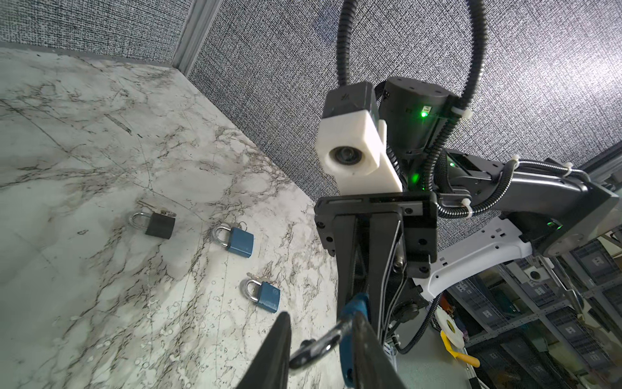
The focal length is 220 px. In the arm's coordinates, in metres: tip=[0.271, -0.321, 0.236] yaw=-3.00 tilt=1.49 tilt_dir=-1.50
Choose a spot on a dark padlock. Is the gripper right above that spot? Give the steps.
Dark padlock: pixel (160, 224)
Spot straight below the gripper: below the image
Gap right in the image: about -0.103 m
Gap up in the image: about 0.185 m
Image right, in the arm's axes = (cos(yaw), sin(yaw)) = (cos(-3.00), sin(-3.00)) = (-0.990, -0.141)
Image up, in the arm's axes = (-sin(yaw), cos(yaw)) = (0.141, -0.990)
Move = gap right * image right + gap up * image up = -0.103 * (-0.990, -0.141) + 0.185 * (0.141, -0.990) = (0.128, -0.169) m
Target = tip + move = (0.271, -0.321) + (0.128, -0.169) = (0.399, -0.490) m
Distance to move = sqrt(0.128^2 + (-0.169)^2) = 0.212 m
Lined up (within 0.02 m)? 0.212 >= 0.02, so no
